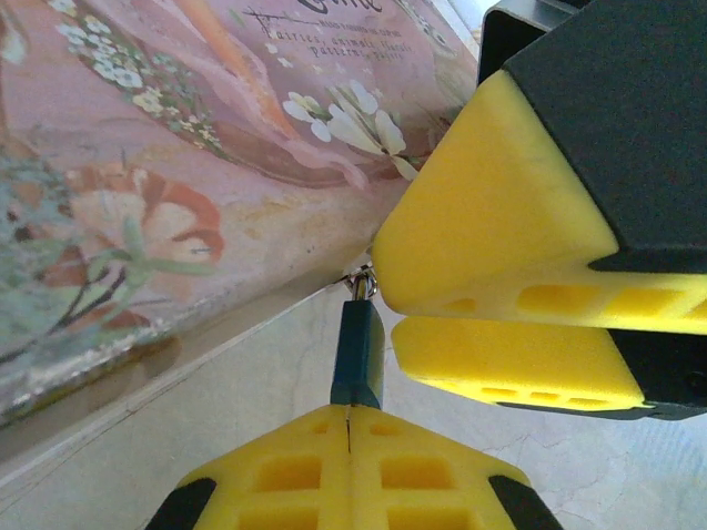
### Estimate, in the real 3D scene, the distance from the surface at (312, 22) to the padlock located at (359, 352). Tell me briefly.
It comes to 8.5 centimetres.

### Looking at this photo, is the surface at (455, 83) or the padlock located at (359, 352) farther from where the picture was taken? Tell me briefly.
It's the surface at (455, 83).

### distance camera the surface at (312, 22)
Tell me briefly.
I'd say 11.3 centimetres.

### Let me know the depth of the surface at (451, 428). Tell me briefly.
It's 19.5 centimetres away.

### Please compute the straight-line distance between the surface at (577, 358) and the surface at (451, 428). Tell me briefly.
Best guess: 9.8 centimetres.

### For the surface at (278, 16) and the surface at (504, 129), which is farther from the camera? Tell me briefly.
Probably the surface at (278, 16).

